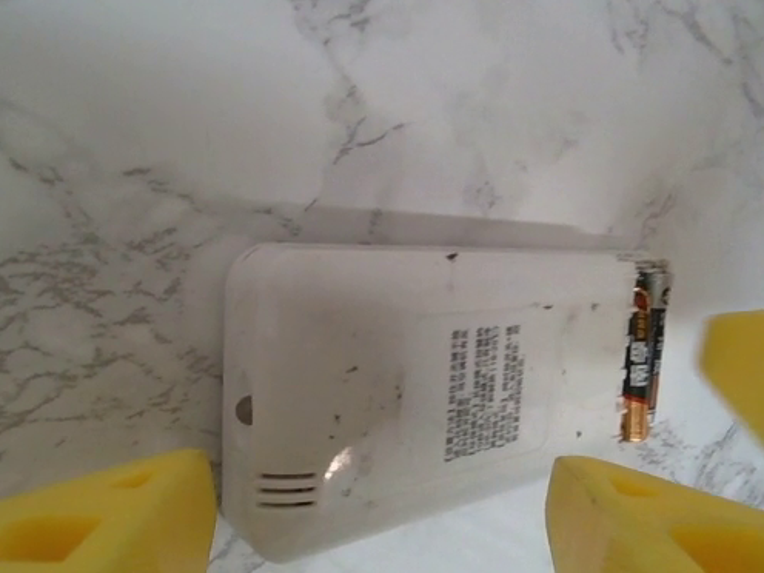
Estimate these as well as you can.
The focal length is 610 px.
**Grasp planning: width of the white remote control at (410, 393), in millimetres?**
Probably around 49mm.

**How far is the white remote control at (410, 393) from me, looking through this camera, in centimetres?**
I'd say 10.7cm.

